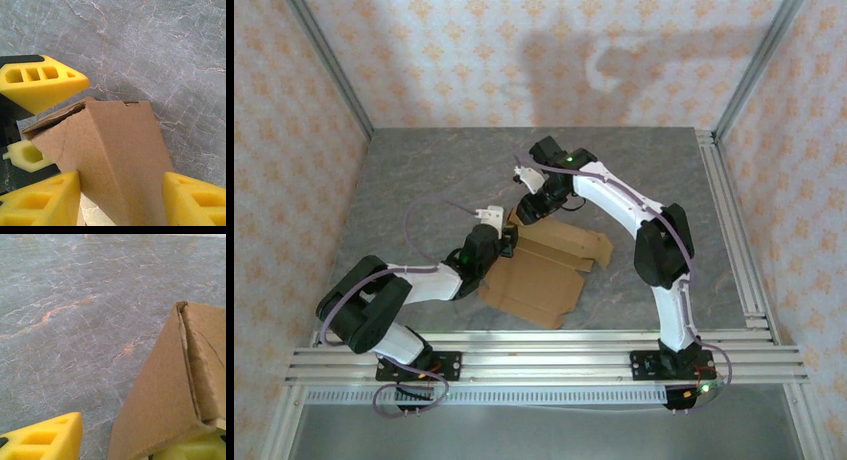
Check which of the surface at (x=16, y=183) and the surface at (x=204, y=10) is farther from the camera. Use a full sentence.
Of the surface at (x=16, y=183) and the surface at (x=204, y=10), the more distant from the viewpoint is the surface at (x=204, y=10).
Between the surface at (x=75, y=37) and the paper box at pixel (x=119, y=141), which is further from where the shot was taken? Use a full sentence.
Of the paper box at pixel (x=119, y=141) and the surface at (x=75, y=37), the more distant from the viewpoint is the surface at (x=75, y=37).
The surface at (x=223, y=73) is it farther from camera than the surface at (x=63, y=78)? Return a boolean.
True
